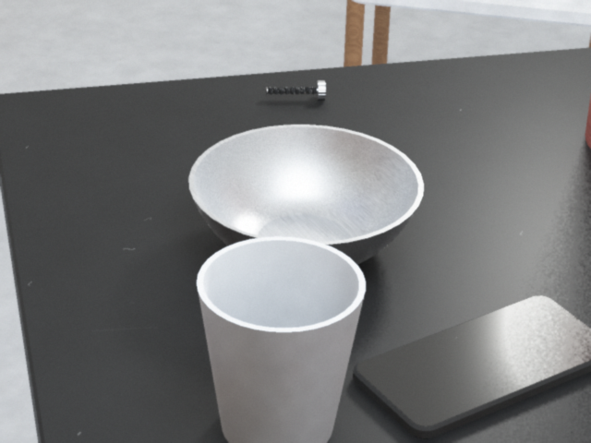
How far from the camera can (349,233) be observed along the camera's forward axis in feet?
3.404

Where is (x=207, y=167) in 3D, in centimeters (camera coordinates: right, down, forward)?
(-5.6, -3.4, 103.1)

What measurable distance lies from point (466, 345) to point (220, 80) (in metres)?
0.371

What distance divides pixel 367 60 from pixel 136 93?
6.852ft

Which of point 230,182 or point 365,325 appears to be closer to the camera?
point 365,325

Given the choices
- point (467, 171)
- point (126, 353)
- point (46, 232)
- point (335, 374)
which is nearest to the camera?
point (335, 374)

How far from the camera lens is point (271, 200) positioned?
1.060 m

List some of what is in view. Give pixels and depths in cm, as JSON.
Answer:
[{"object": "cup", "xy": [278, 363], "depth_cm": 80.9}, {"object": "bowl", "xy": [307, 188], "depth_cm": 106.7}]

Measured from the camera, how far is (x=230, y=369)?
825mm

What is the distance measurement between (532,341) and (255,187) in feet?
0.727

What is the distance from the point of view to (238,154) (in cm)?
105.4

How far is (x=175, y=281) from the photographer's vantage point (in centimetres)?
99.4

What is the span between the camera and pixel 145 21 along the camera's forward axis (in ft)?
11.096

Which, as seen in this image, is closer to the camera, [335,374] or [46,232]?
[335,374]

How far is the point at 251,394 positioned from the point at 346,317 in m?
0.065

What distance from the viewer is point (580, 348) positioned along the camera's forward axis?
934mm

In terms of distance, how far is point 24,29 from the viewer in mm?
3332

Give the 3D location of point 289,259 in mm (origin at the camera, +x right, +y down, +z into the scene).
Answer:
(-3, 20, 870)
